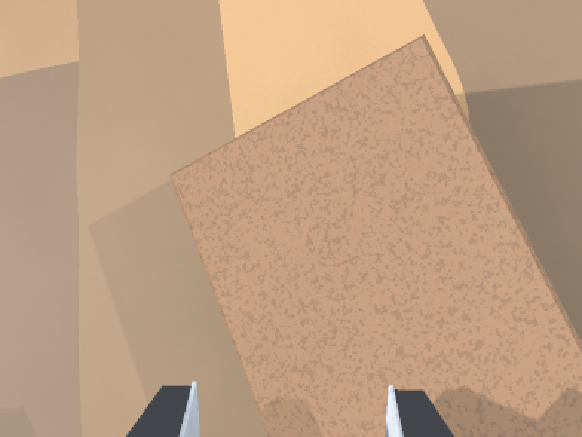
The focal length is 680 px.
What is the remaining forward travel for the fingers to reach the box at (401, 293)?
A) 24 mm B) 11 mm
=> A
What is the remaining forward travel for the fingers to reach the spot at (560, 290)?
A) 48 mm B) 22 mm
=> A
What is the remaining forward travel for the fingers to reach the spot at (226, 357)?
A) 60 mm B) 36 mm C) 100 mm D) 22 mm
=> A
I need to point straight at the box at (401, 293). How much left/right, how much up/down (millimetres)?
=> 19 mm to the right, 7 mm up
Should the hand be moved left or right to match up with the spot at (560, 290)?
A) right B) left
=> A
